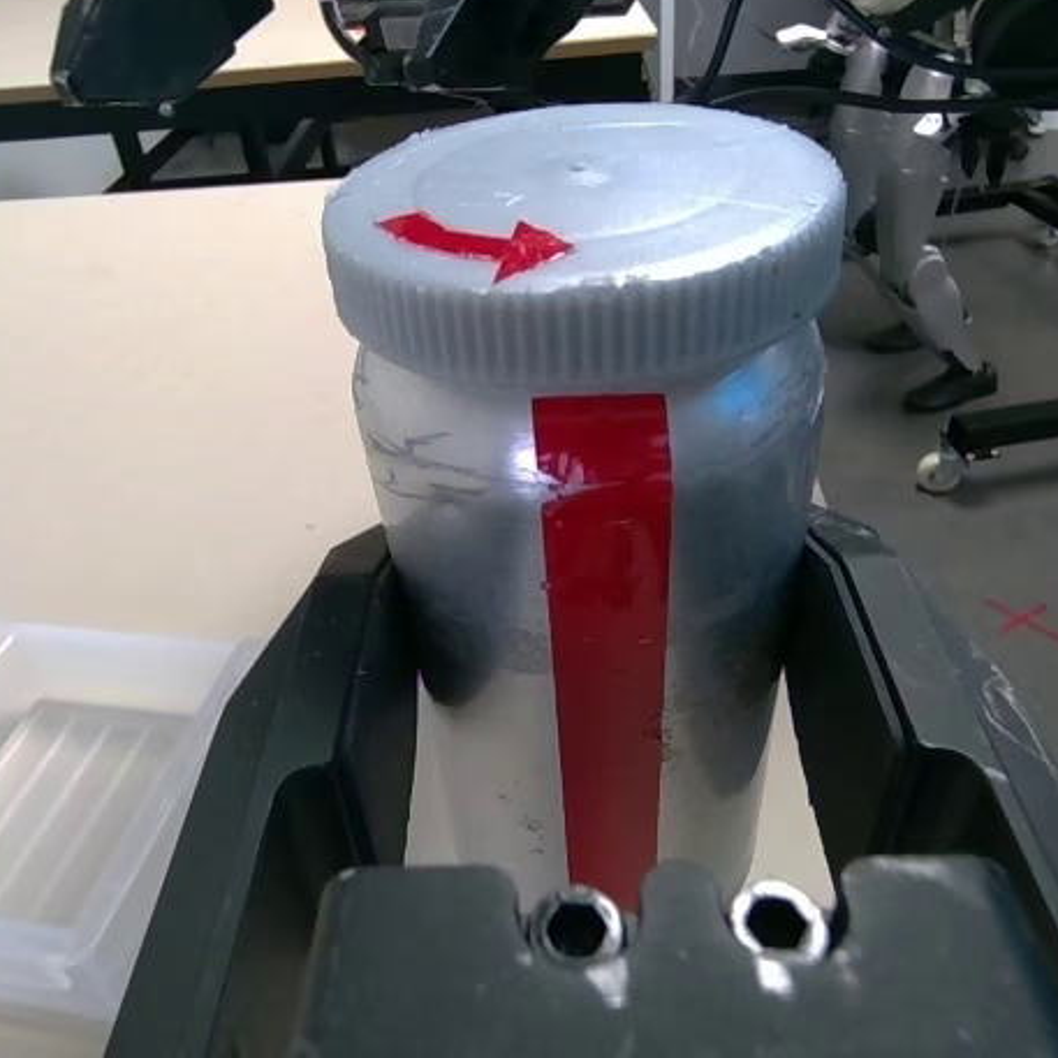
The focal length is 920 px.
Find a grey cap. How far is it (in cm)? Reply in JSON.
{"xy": [570, 246], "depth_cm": 7.9}
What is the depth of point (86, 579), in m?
0.33
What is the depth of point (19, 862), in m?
0.24
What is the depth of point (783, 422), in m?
0.09
